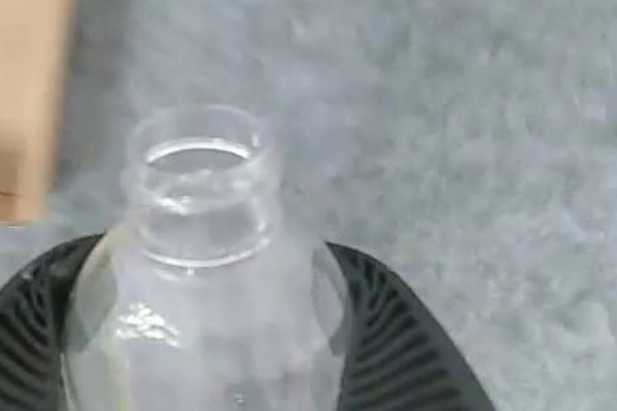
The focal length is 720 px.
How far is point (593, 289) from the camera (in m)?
0.315
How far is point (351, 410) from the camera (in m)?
0.092
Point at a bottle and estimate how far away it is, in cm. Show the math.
Position in the image: (206, 320)
Endpoints: (66, 317), (347, 317)
Apparent span = 347 − 66 = 281 px
Physical span ≈ 4.4 cm
Distance from the camera = focal length × physical span ÷ apparent span = 720 × 4.4 ÷ 281 = 11.3 cm
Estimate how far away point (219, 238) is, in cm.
11.5
